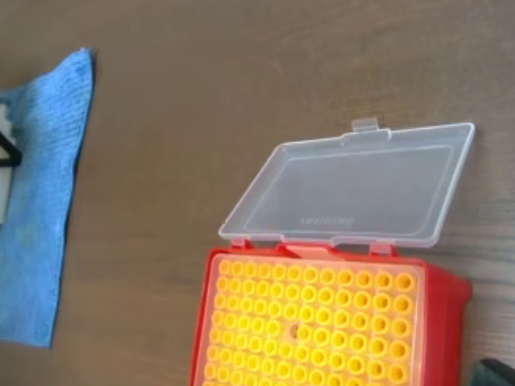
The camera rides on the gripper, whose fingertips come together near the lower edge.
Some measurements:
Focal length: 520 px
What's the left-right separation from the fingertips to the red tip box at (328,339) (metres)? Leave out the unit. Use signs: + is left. -0.045
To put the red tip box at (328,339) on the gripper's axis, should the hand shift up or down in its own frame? down
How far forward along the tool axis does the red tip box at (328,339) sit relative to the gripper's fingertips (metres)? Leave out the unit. 0.103
